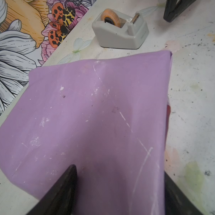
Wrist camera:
**Question:** Is the paper seen at (96, 111) on the gripper's right or left side?
a. left b. right
**Answer:** a

**Question:** Along the gripper's pointing direction, how far is the fingertip plane from the paper seen at (96, 111)?
a. 2 cm b. 4 cm
**Answer:** b

**Question:** How far is the paper seen at (96, 111) displaced vertically from the end effector's aim, in the end effector frame?
a. down: 3 cm b. up: 3 cm
**Answer:** b

